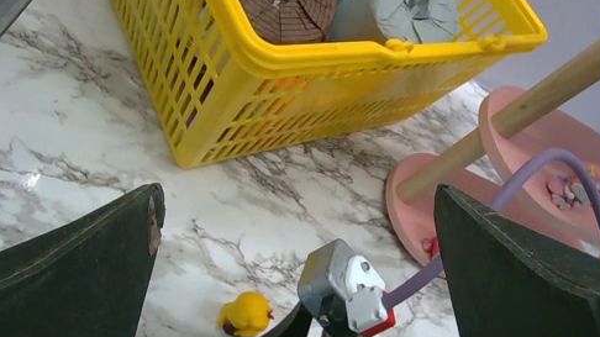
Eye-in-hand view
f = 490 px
Q1. Suppose the picture is rotated 360 degrees. Which side of the gripper would the marble then be on, left or right?
A1. left

Q2. Which way does the marble travel if it's shoved inward, toward the photo's middle, left or right?
A2. right

Q3. When a scanner sweeps this picture from top to bottom, does it reach the yellow toy earlier than the marble?
A3. no

Q4. Reading the picture downward from its upper edge, which comes last, the yellow toy or the marble?
A4. the yellow toy

